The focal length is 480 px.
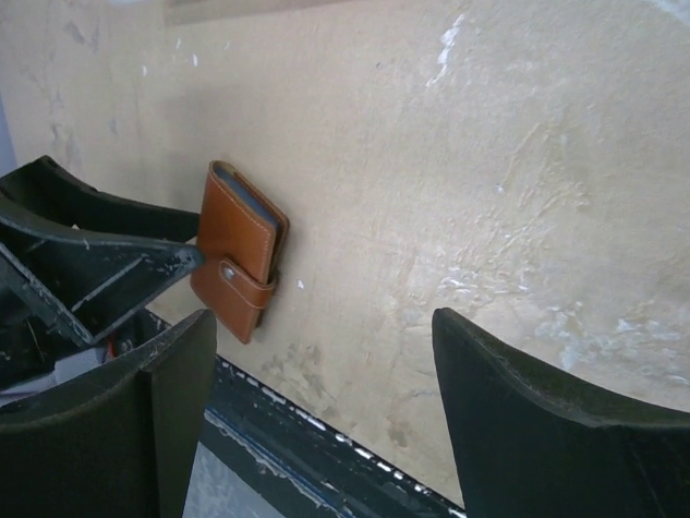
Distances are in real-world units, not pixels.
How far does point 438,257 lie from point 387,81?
3.34 inches

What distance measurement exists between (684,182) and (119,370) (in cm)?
17.3

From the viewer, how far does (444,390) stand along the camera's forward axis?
0.134 m

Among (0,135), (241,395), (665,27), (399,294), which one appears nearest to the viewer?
(665,27)

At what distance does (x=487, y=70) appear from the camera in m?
0.188

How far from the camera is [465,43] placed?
190 mm

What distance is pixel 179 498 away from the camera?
110mm

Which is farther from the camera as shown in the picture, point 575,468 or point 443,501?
point 443,501

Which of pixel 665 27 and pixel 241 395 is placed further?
pixel 241 395

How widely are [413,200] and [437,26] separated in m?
0.074

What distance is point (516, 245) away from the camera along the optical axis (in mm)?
199

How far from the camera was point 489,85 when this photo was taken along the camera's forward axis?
189 millimetres

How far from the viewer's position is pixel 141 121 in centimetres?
37.9

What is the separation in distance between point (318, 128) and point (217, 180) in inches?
3.33

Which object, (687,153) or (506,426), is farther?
(687,153)

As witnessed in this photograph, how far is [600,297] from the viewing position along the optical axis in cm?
18.2

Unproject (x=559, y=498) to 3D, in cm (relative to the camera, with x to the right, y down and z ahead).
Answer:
(3.1, 3.5, 6.9)

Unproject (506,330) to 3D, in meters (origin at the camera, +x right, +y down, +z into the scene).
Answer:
(0.071, 0.032, 0.212)

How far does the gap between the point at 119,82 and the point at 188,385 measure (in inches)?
14.02

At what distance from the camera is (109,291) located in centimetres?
27.2

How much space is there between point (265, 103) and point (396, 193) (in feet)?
0.339

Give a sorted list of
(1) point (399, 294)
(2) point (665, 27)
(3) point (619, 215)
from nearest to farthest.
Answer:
1. (2) point (665, 27)
2. (3) point (619, 215)
3. (1) point (399, 294)

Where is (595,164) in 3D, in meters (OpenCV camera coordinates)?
(0.089, -0.034, 0.171)
